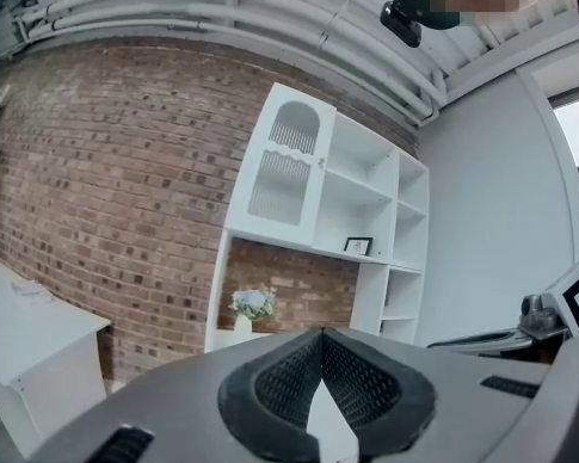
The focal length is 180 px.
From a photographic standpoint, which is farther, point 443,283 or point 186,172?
point 443,283

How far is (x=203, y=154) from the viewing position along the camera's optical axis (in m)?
0.86

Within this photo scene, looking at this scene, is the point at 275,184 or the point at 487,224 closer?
the point at 275,184

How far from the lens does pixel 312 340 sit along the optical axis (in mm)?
93

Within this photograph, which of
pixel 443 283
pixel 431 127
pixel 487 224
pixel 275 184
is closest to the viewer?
pixel 275 184

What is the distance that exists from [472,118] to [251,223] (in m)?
1.73

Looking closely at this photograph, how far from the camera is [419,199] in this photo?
89.6 centimetres

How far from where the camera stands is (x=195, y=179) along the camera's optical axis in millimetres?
837

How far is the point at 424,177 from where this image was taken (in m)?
0.89

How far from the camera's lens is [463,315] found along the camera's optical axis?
72.0cm

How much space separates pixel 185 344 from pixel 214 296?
1.561 feet

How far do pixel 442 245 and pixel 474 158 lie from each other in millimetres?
688

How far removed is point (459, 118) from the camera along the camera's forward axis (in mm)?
929

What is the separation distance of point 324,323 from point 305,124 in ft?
3.28

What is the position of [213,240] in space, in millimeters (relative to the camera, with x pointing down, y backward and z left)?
(40, -836, 361)

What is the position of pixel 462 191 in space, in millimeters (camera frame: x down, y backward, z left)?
(-297, -891, -1181)

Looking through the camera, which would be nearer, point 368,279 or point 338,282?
point 368,279

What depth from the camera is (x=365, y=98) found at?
1.20 m

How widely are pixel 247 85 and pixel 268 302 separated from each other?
122.3 centimetres

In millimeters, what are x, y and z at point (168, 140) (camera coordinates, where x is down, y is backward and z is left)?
(-464, -812, 630)

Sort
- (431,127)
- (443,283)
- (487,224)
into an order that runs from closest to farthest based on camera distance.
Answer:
1. (487,224)
2. (443,283)
3. (431,127)

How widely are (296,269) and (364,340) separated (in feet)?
2.78

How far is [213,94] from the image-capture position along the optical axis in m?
0.89
